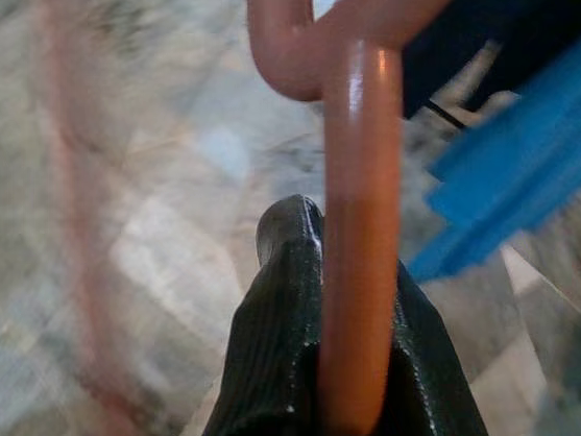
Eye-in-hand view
[request] If you measured from the camera, would the point at (476, 331) or the point at (570, 251) be closer?
[reply] point at (476, 331)
[request] How far back from the lens is the point at (148, 339)? Measure in centimetres.
[reply] 70.0
[request] What's the z-distance of the point at (455, 285) from the camera? Measure in centimetres.
[reply] 89.5
[request] Distance of the point at (493, 387) from camera < 40 cm? Reply YES or NO.
[reply] NO
[request] Calculate the distance from the point at (476, 331) to the point at (455, 285). Measure in centimetres.
[reply] 9.8
[request] Check: the point at (228, 104) nearer than 200 cm to camera? Reply YES or NO.
[reply] YES
